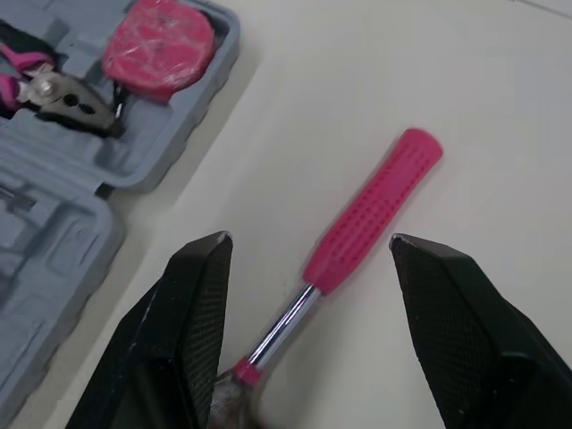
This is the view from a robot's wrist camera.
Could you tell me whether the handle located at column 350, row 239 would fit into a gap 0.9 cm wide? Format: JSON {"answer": false}
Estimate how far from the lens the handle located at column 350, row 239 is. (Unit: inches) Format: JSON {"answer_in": 6.7}
